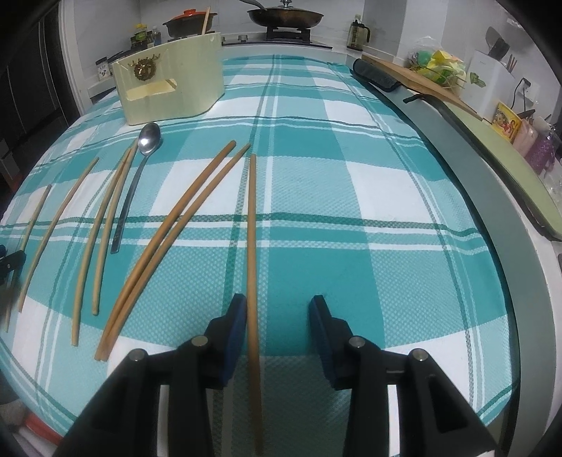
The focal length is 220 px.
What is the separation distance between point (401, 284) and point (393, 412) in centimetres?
8.6

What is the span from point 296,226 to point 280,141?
0.378 feet

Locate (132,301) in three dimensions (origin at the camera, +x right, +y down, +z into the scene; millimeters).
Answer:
(-96, 39, 116)

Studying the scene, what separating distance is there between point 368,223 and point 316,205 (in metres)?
0.044

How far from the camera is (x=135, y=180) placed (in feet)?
0.591

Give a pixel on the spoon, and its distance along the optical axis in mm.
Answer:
(149, 135), 201 mm

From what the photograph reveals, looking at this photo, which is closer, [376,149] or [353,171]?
[353,171]

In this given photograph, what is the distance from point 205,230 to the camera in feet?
0.495

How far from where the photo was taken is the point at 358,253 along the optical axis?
14.4 cm

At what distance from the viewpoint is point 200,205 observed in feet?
0.536

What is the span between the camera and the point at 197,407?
1.72 inches

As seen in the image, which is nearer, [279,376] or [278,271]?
[279,376]

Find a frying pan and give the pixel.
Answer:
[284, 15]

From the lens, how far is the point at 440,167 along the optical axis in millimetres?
217

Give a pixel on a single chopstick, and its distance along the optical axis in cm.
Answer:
(252,225), 15.4 cm

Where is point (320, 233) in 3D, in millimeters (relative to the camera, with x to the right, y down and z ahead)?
(31, -7, 152)

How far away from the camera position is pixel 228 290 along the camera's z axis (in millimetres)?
128

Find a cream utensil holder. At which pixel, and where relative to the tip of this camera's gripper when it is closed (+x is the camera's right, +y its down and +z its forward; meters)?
(171,84), offset (-0.145, -0.253, 0.078)

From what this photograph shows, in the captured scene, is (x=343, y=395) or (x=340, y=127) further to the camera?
(x=340, y=127)

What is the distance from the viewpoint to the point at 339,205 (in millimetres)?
167

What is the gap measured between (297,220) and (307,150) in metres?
0.095
